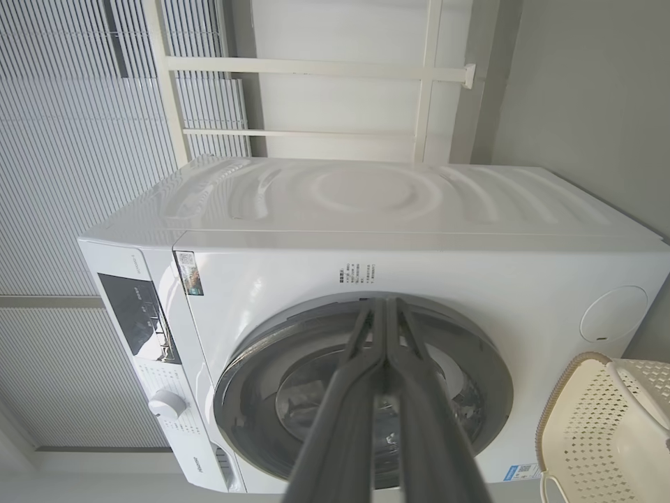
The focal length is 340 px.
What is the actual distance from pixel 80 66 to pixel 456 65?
1362 mm

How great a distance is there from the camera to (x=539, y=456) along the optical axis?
553mm

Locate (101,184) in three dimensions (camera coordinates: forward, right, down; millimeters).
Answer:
(1541, -962, -275)

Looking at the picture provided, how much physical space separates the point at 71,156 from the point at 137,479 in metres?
1.839

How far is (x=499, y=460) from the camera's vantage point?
0.608 m

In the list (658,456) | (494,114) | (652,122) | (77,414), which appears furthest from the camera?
(77,414)

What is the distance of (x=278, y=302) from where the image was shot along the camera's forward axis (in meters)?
0.475

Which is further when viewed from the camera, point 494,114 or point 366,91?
point 366,91

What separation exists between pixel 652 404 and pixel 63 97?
1917mm

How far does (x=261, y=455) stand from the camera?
22.97 inches

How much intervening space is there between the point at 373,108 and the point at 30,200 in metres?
1.504

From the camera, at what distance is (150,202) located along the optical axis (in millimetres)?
592

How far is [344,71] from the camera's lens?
120.6cm

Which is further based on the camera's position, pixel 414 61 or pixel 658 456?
pixel 414 61

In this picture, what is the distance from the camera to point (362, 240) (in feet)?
1.535

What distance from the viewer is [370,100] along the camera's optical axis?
49.87 inches

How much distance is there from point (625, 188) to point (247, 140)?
1.209 metres

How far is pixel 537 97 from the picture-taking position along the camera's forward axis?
0.868 meters

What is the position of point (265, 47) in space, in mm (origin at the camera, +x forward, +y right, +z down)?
(1240, -232, -687)

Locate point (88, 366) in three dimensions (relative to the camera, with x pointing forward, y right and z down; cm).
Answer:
(197.9, -135.8, 63.9)

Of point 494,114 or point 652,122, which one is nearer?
point 652,122

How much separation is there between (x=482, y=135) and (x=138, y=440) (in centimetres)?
259.6

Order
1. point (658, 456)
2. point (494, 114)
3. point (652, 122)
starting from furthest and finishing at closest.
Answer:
1. point (494, 114)
2. point (652, 122)
3. point (658, 456)
